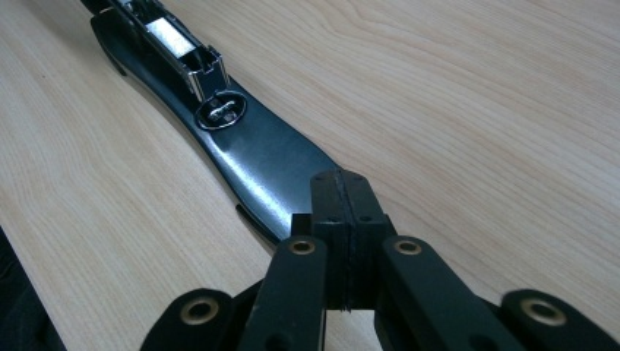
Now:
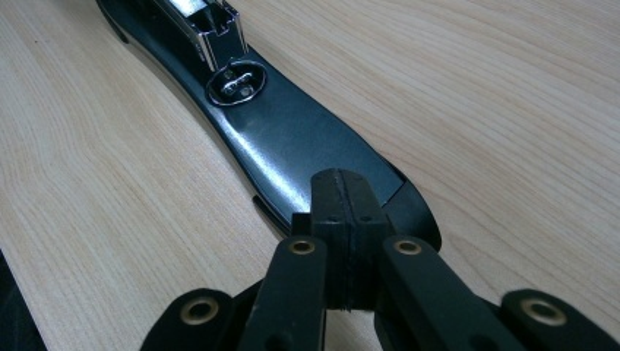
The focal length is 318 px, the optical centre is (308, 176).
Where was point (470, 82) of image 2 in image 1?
[419, 105]
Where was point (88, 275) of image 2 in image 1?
[95, 276]
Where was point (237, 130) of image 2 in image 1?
[222, 150]
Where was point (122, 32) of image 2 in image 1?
[120, 67]
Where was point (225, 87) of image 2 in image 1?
[212, 113]
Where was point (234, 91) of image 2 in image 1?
[219, 117]
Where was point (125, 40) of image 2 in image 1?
[123, 73]
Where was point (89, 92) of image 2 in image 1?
[92, 120]
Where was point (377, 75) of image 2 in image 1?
[342, 100]
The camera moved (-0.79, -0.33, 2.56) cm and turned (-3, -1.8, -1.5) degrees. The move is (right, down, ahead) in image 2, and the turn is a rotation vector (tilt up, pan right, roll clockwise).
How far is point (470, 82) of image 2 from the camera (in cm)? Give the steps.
Match in image 1: (419, 105)
Lens distortion: small
With the camera's turn undone = (419, 105) rotated by (3, 1.8, 1.5) degrees = (434, 90)
Shift in x = 434 - 470 = -36 px
Pixels from centre = 434 - 308 = 126 px
Depth = (focal length * move right - pixels from centre * move ahead) / shift = (318 * (-0.79) - 126 * 2.56) / (-36) = (-251.22 - 322.56) / (-36) = -573.78 / (-36) = 15.9 cm
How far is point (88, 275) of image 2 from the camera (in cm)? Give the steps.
Match in image 1: (95, 276)
Lens distortion: small
With the camera's turn undone = (95, 276) rotated by (3, 1.8, 1.5) degrees = (110, 251)
Shift in y = 251 - 275 = -24 px
Pixels from centre = 251 - 176 = 75 px
Depth = (focal length * move down - pixels from centre * move ahead) / shift = (318 * (-0.33) - 75 * 2.56) / (-24) = (-104.94 - 192) / (-24) = -296.94 / (-24) = 12.4 cm
